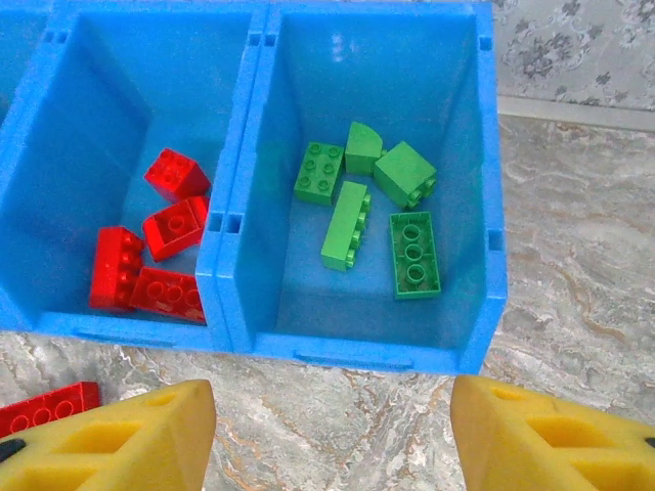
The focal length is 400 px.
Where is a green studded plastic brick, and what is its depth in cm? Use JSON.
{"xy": [342, 242], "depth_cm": 29.6}
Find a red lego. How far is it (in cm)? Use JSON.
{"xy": [176, 174], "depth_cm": 31.9}
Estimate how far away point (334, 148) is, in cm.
33.5
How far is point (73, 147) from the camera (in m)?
0.293
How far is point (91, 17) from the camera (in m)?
0.292
